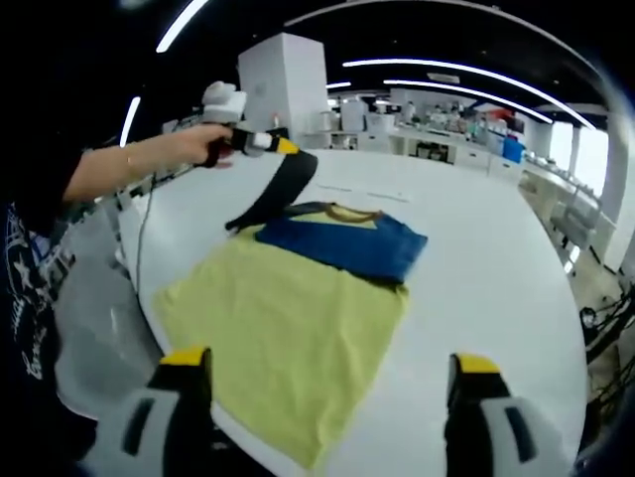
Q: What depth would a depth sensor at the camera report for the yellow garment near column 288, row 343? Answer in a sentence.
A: It's about 22 centimetres away.
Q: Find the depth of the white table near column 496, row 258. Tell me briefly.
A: Maybe 30 centimetres.
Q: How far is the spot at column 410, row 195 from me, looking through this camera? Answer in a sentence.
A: It's about 53 centimetres away.
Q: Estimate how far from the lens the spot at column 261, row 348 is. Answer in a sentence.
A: Its depth is about 22 centimetres.
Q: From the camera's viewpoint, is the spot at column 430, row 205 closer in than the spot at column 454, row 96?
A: Yes.
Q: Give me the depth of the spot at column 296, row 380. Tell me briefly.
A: Roughly 19 centimetres from the viewpoint.
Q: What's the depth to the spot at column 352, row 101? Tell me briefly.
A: Around 186 centimetres.
